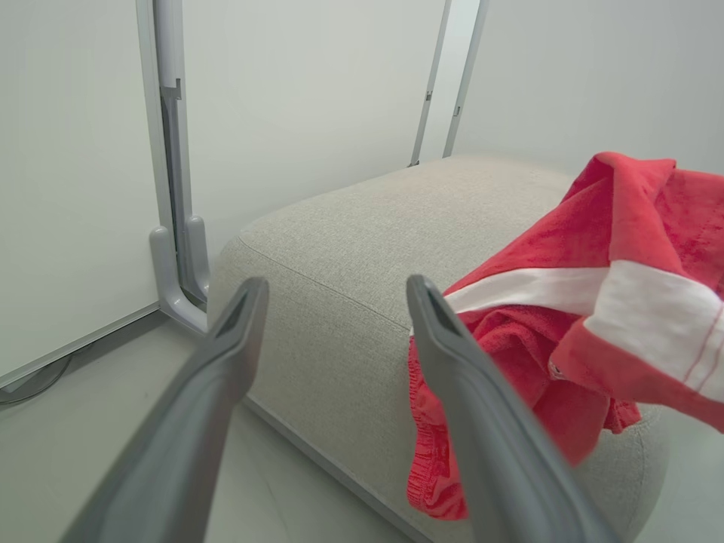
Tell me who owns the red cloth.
I can't tell who owns the red cloth from a photo.
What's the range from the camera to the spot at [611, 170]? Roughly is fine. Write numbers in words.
Two hundred eight millimetres.
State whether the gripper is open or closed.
Open
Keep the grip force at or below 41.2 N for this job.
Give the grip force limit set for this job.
41.2 N
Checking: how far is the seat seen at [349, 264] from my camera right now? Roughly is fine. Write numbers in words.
Four hundred thirty-three millimetres.
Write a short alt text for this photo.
Red and white fabric draped over a padded seat
